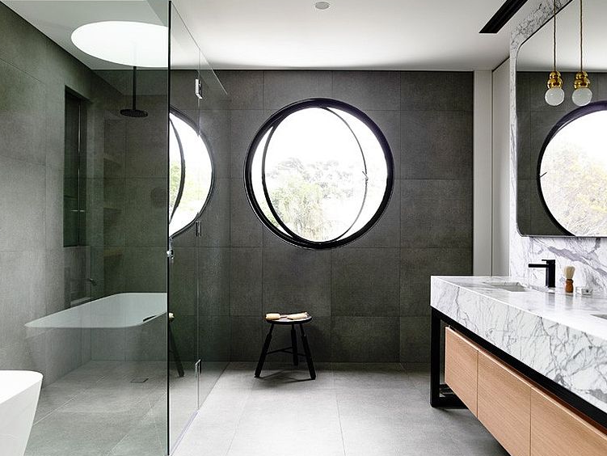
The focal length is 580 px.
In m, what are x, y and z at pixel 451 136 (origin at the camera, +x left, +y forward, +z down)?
(-1.26, 4.96, -0.78)

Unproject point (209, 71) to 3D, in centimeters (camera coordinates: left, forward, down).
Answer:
(64, 397, -106)

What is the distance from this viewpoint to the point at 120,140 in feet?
9.20

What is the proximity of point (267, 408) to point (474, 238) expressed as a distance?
7.56 feet

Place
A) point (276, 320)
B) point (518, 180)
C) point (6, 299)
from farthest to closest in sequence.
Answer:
point (276, 320) > point (518, 180) > point (6, 299)

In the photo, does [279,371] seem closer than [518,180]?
No

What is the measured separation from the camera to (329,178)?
5931 mm

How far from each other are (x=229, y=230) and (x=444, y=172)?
6.20 feet

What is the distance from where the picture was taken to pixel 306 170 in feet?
19.8

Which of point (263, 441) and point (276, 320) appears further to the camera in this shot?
point (276, 320)

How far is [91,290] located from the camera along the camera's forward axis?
279cm

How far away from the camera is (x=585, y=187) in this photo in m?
2.89

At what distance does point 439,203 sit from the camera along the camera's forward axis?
195 inches

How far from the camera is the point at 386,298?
498 centimetres

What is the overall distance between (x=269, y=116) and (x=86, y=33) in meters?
2.35

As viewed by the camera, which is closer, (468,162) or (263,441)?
(263,441)

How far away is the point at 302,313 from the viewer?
4.80 metres

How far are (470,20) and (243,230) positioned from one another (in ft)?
7.93

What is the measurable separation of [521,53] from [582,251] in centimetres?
137

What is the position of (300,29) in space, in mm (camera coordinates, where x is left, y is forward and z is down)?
(22, 3943, -1340)

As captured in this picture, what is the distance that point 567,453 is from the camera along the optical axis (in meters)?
1.94

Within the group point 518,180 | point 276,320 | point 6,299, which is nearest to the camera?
point 6,299

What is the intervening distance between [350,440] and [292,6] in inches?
100
